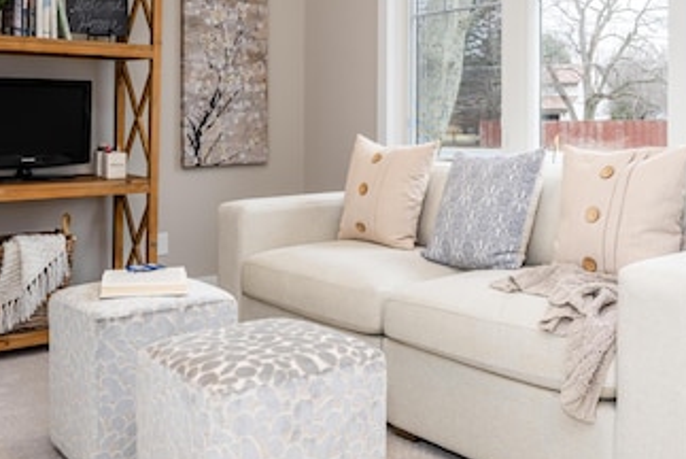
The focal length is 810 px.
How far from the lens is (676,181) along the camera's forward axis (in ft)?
7.72

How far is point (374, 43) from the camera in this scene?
14.1 feet

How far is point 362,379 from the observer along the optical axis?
72.9 inches

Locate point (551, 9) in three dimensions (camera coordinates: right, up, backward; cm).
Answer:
(91, 96, -340)

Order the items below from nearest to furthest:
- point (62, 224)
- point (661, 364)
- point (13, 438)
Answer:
point (661, 364) < point (13, 438) < point (62, 224)

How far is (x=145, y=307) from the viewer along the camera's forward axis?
236cm

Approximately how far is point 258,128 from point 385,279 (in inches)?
85.1

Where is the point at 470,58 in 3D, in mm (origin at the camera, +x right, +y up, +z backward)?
(624, 836, -3851)

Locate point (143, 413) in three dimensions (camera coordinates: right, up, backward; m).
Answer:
(-0.45, -0.41, -1.94)

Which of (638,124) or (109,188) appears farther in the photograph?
(109,188)

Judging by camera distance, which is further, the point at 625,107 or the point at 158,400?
the point at 625,107

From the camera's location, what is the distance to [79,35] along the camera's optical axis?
3723 millimetres

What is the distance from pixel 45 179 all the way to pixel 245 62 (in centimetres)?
130

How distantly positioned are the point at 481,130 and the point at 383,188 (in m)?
0.80

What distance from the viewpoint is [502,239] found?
2.74 m

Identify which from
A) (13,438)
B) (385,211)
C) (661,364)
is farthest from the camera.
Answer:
(385,211)

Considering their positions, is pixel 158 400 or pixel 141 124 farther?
pixel 141 124

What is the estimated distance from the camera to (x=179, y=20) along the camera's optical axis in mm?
4315

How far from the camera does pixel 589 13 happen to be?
3235 mm

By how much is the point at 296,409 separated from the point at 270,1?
11.0ft

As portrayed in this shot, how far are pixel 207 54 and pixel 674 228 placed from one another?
9.31 ft

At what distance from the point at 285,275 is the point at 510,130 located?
4.14ft

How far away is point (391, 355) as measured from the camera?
2.61 meters
